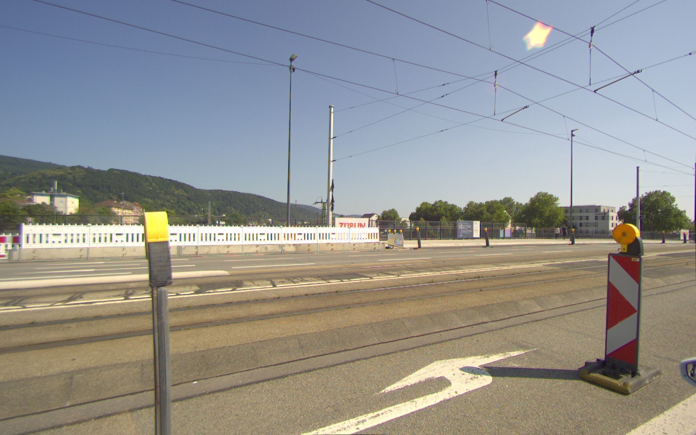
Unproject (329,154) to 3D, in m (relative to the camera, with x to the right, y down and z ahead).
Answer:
(-1.53, -4.49, 25.47)

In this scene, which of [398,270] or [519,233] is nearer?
[398,270]

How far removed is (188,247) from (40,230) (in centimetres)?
560

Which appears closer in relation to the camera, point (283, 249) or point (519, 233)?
point (283, 249)

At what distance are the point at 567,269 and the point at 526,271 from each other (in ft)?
4.94

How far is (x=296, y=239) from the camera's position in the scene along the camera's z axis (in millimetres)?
20371

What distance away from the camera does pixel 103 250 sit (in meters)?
15.5

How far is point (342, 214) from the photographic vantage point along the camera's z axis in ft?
102

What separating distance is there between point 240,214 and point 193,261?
13.8m

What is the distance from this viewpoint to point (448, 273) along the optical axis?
8.87m

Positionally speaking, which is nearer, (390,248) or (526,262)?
(526,262)

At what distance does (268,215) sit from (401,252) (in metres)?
13.3

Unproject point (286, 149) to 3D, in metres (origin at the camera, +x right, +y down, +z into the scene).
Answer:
(-4.28, -4.54, 23.94)

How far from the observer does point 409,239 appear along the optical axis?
104ft

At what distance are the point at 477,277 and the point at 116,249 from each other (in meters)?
15.2

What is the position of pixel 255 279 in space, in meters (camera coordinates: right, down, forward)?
(-2.08, 1.24, 7.81)

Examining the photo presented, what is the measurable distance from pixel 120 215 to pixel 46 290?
1908 centimetres

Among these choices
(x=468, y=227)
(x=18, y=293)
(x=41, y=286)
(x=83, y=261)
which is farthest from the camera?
(x=468, y=227)

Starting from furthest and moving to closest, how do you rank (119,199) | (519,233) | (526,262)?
(519,233) > (119,199) > (526,262)

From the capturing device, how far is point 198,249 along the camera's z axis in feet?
57.4

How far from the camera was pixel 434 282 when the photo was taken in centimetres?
766

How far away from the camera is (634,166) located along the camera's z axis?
48793 mm

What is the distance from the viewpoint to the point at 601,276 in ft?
12.0
